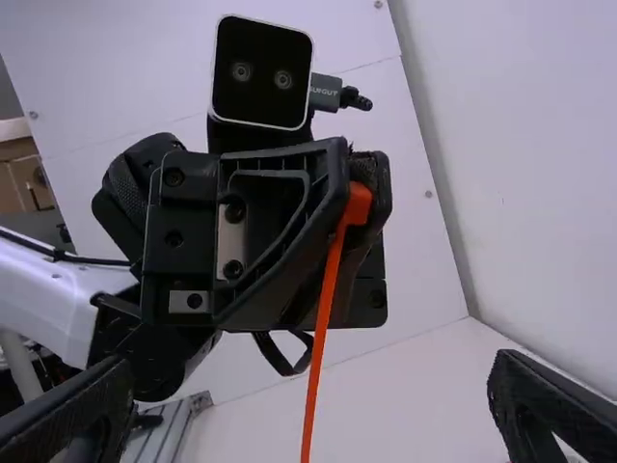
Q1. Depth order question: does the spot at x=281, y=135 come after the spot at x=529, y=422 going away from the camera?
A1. Yes

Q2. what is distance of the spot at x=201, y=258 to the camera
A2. 14.7cm

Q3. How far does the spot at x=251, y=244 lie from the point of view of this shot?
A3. 13.0cm

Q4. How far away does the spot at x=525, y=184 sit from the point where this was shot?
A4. 59.4cm

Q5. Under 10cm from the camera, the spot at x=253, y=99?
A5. No

